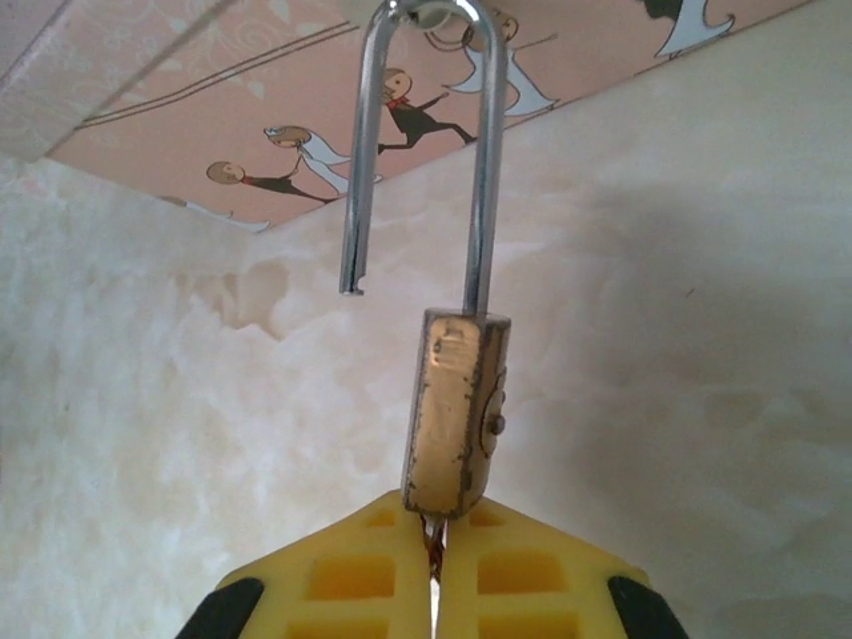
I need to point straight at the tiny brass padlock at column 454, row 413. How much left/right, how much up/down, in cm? Jog 0.3 centimeters right and 3.2 centimeters up.
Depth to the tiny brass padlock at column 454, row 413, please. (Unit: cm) About 7.0 centimeters.
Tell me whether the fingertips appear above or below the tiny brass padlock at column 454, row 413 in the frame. In the frame, the fingertips are below the tiny brass padlock at column 454, row 413.
